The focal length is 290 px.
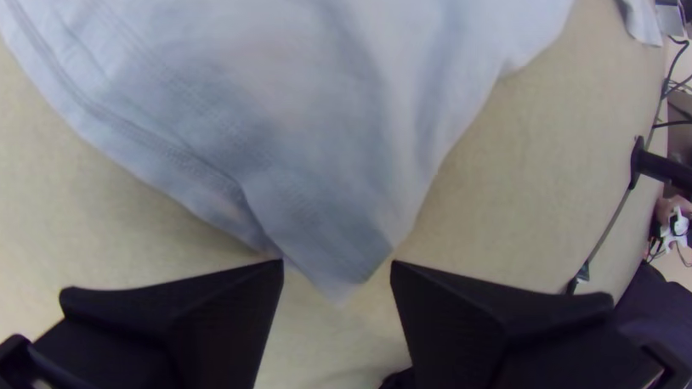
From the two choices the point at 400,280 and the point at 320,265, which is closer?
the point at 400,280

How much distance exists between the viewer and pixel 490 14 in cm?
11.5

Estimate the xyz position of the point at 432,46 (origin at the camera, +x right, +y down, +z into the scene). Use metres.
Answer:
(0.038, -0.065, 0.113)

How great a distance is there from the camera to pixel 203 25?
0.279 feet

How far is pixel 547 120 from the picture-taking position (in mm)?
146

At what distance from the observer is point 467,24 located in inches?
4.48

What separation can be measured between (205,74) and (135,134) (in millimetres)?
36

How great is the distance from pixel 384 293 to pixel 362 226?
0.04m

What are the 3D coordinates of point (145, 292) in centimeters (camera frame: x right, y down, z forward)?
(-4.5, 2.3, 5.3)

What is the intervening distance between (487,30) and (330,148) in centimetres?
10.0

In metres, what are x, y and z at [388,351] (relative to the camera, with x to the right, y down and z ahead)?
(0.028, 0.098, 0.164)

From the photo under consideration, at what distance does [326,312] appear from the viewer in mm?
140

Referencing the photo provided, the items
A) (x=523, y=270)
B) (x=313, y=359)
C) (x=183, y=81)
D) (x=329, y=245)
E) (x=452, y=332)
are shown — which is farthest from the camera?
(x=523, y=270)

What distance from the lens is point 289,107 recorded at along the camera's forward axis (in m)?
0.10

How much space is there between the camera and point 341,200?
0.12 metres

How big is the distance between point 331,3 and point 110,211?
124 mm

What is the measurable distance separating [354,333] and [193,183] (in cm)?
11.3

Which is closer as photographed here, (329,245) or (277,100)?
(277,100)

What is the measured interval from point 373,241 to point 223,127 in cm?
8.0

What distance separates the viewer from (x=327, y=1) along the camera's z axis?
0.10m

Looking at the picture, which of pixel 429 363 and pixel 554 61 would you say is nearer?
pixel 429 363

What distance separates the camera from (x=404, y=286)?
0.323ft

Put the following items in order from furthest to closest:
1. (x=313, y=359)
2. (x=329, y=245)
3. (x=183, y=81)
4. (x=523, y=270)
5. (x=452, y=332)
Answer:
1. (x=523, y=270)
2. (x=313, y=359)
3. (x=329, y=245)
4. (x=183, y=81)
5. (x=452, y=332)
